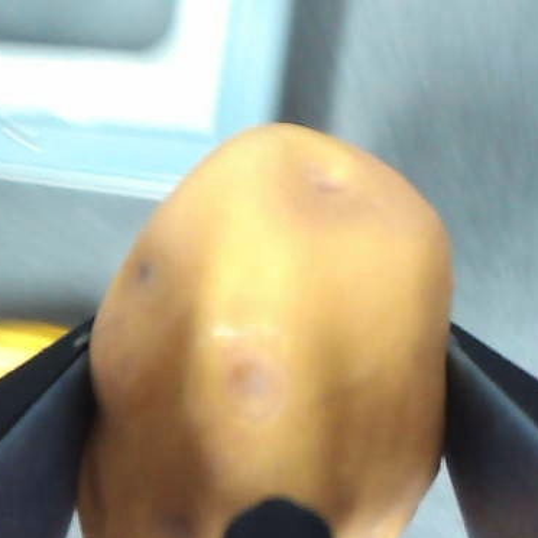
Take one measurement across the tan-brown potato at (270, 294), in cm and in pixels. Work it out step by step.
True size ≈ 5.9 cm
Opposite edges: (258, 502), (280, 124)
Apparent size = √((280 - 258)² + (502 - 124)²) = 379 px
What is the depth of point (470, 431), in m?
0.106
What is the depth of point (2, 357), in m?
0.223
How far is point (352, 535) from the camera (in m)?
0.087
